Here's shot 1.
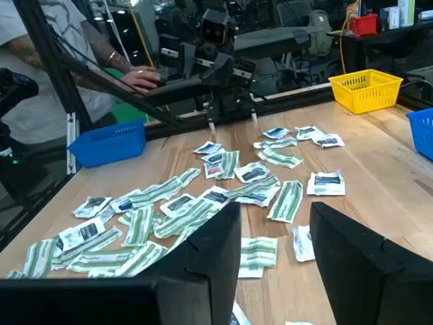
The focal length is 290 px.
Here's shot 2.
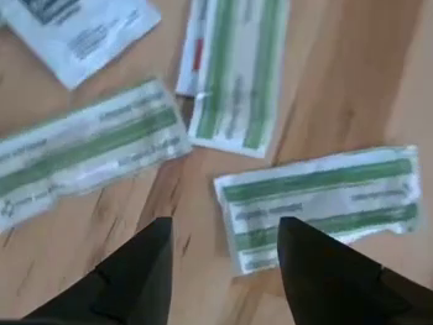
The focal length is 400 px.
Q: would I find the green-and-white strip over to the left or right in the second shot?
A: right
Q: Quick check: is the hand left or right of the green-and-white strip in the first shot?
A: left
